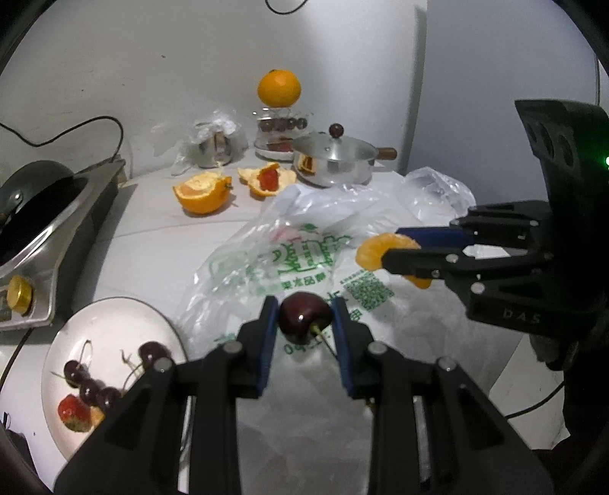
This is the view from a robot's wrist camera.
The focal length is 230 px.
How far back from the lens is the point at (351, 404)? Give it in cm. 14.9 centimetres.
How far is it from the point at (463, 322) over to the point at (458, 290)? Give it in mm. 156 millimetres.
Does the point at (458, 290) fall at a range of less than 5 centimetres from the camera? No.
